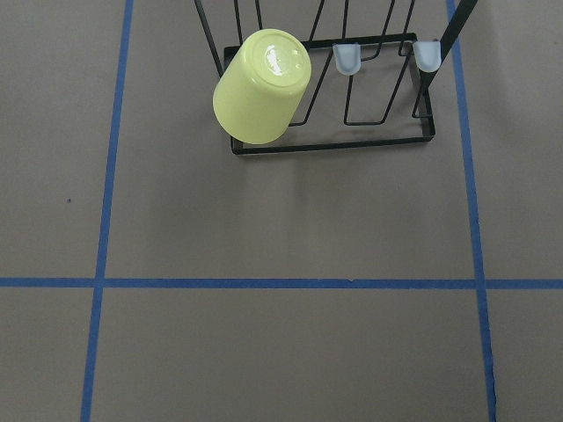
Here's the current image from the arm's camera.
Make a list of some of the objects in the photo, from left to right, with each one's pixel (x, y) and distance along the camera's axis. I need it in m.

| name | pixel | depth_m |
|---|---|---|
| yellow cup | [257, 97] | 0.314 |
| black wire rack | [403, 42] | 0.481 |

